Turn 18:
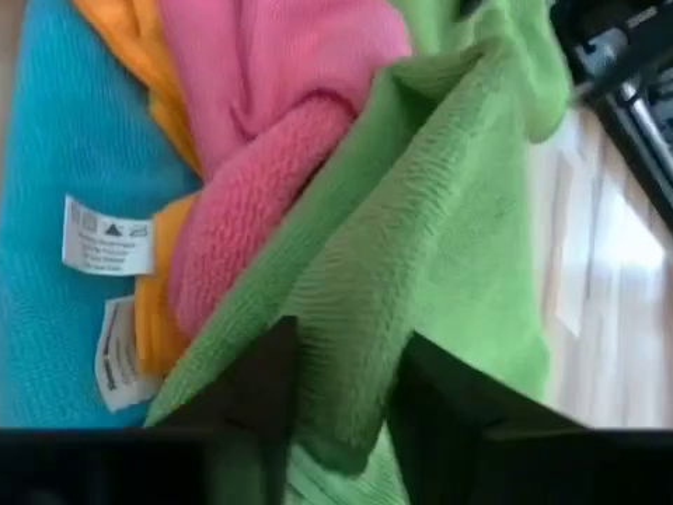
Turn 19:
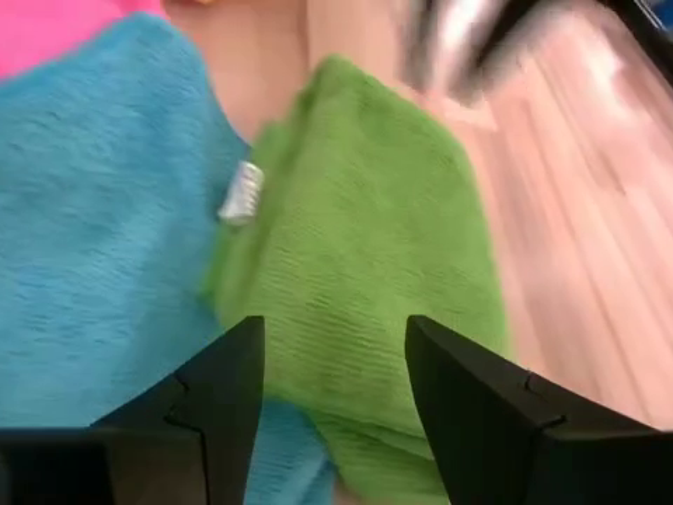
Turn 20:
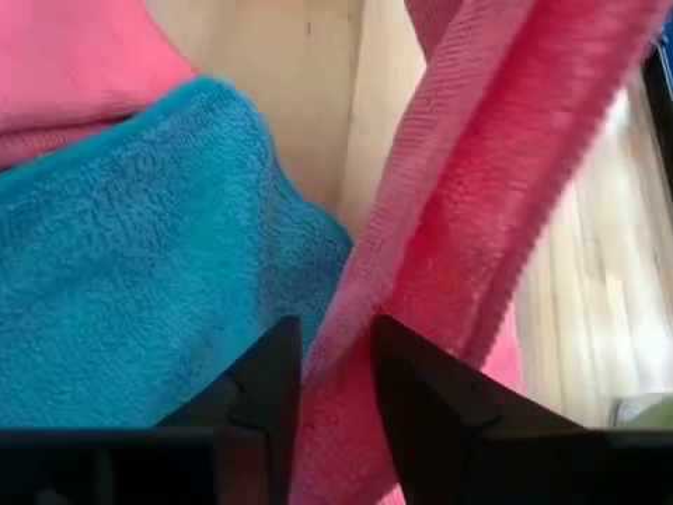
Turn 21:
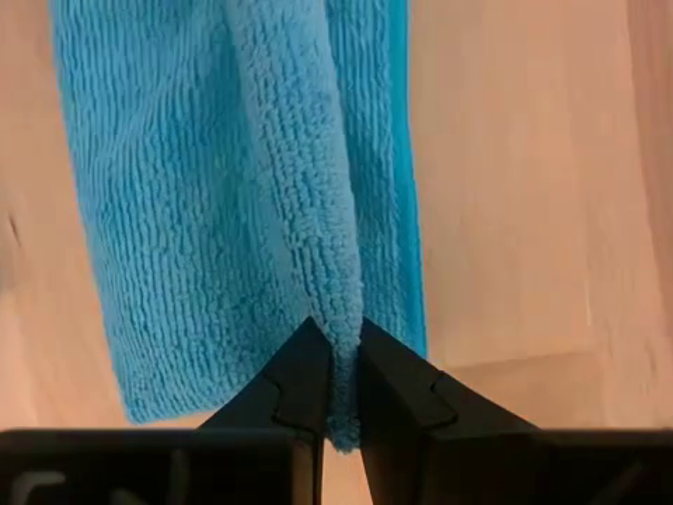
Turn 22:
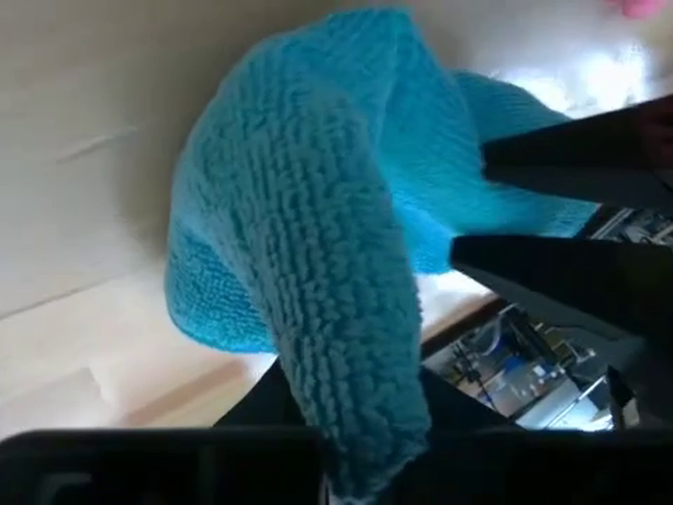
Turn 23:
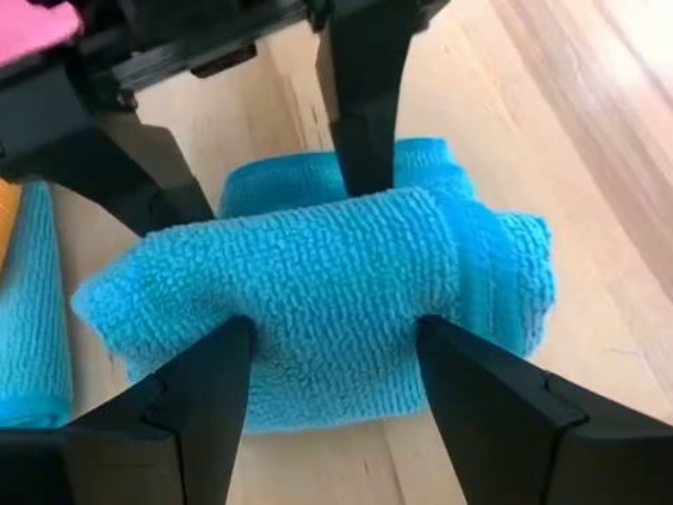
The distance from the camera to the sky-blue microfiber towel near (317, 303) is 0.104 m.
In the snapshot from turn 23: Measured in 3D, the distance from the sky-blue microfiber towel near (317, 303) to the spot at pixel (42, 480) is 0.072 m.
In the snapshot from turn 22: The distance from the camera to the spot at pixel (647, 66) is 0.275 m.
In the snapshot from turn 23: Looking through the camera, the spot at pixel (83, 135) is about 0.103 m away.
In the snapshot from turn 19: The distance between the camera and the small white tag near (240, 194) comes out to 0.168 m.
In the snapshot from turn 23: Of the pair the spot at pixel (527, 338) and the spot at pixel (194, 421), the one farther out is the spot at pixel (527, 338).
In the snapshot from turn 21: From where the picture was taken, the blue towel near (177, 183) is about 0.127 m away.
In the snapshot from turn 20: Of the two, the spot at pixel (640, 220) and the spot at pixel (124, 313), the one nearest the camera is the spot at pixel (124, 313).
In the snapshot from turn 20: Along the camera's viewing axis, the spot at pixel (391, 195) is 0.105 m out.
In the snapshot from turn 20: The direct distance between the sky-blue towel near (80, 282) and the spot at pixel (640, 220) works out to 0.441 m.
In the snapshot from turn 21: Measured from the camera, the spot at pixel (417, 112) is 0.140 m away.
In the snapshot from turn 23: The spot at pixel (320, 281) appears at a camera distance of 0.103 m.
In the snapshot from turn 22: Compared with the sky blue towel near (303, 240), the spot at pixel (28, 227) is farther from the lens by 0.028 m.
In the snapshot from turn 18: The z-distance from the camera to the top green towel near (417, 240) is 0.099 m.
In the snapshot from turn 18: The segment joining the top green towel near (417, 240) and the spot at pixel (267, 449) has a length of 0.053 m.
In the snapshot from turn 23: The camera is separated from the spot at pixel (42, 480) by 0.034 m.
